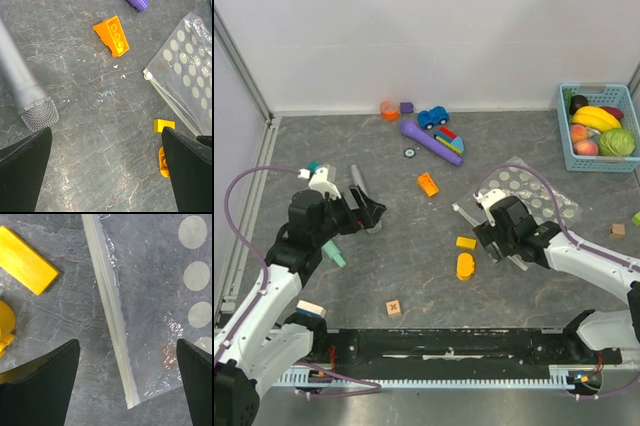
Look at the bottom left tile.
Projected onto the approach axis, the distance from the fingertips to the zipper at pixel 114,302 comes to 4.6 cm.
From the end effector fingertips to the yellow block at pixel 18,260 it is 10.4 cm.
The side offset from the fingertips to the zipper at pixel 114,302 works out to 1.3 cm left.
